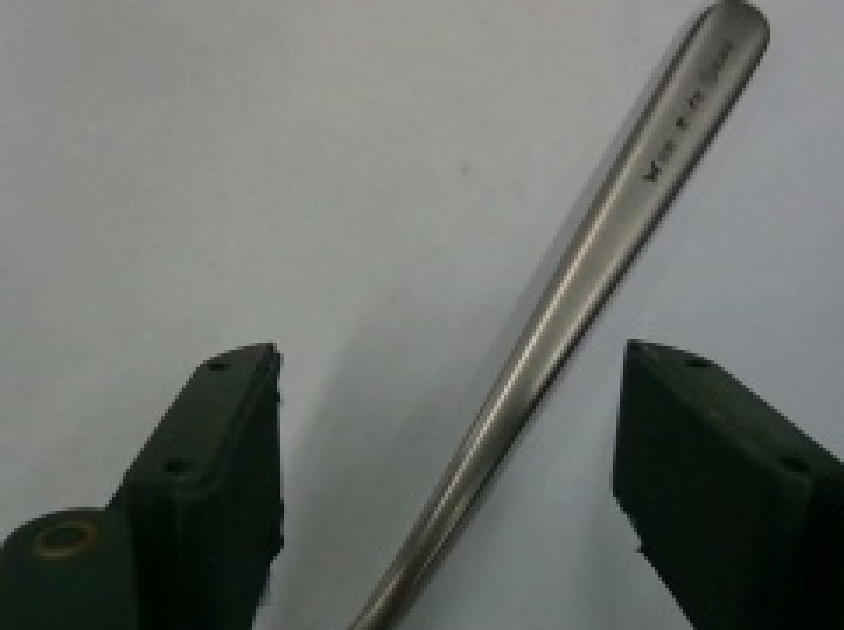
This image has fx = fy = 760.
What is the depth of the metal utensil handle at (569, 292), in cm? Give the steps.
Physical size ≈ 12.9 cm
Endpoints: (360, 627), (748, 7)
Size in pixels = √((748 − 360)² + (627 − 7)²) = 731 px
Depth = focal length × physical size ÷ size in pixels = 760 × 12.9 ÷ 731 = 13.4 cm
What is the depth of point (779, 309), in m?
0.13
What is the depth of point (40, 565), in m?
0.06
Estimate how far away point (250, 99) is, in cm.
13.4
